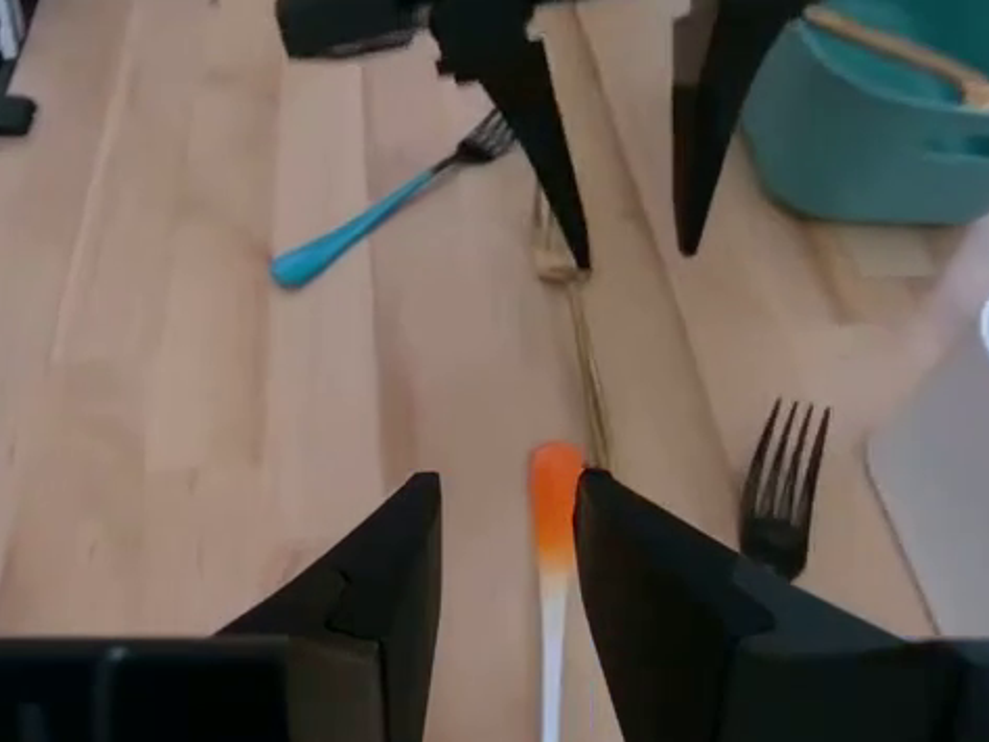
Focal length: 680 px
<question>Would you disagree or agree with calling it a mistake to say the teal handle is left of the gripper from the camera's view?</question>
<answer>disagree</answer>
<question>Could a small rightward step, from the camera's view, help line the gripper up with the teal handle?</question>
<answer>no</answer>
